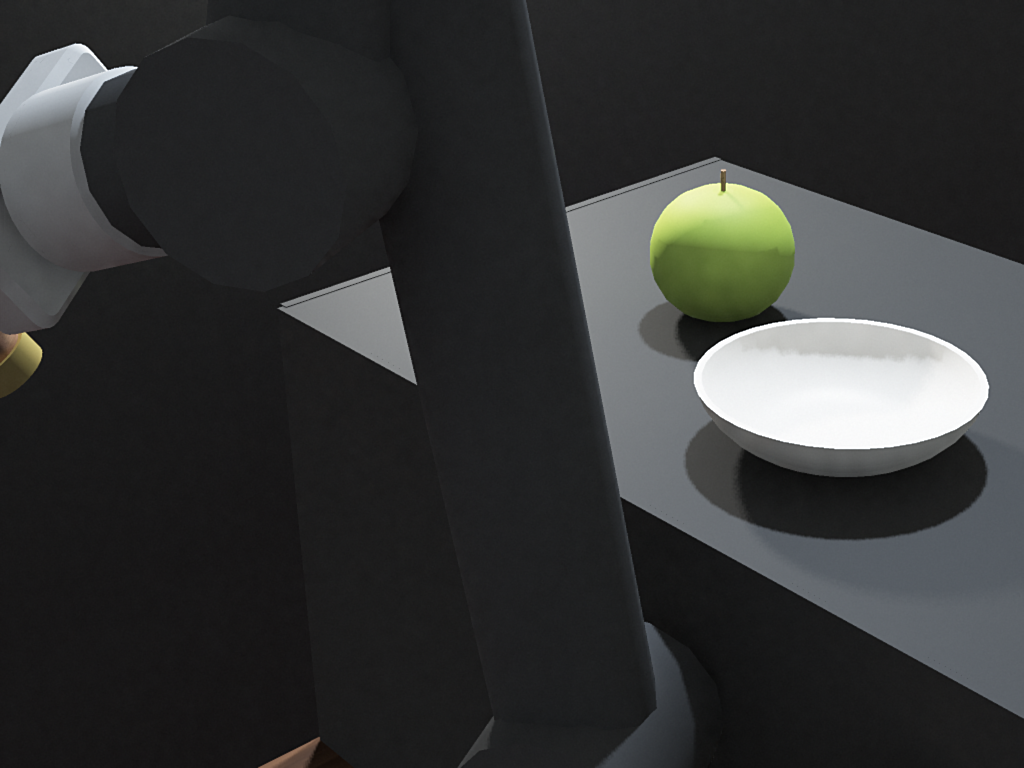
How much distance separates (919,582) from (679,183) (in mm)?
428

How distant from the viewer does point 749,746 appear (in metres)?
0.76

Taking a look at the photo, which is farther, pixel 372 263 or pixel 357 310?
pixel 372 263

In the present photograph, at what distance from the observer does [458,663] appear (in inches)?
36.18

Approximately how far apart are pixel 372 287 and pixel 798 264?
219 millimetres

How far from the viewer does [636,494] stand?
773 mm

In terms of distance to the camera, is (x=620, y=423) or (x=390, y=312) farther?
(x=390, y=312)

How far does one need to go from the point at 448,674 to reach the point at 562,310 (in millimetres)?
337

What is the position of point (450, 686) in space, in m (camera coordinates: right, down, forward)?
(-0.030, 0.149, 0.932)

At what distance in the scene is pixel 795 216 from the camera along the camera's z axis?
3.401ft

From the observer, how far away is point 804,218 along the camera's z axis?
3.391 feet

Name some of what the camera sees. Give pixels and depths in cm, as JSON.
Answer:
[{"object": "bowl", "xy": [840, 395], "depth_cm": 83.4}]

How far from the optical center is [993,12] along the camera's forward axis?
158.8 cm

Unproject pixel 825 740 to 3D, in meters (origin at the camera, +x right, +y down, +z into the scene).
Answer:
(0.118, 0.135, 0.717)

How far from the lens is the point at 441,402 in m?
0.65

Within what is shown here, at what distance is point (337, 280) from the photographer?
122.8 centimetres

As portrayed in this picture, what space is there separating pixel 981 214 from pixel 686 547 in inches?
39.83
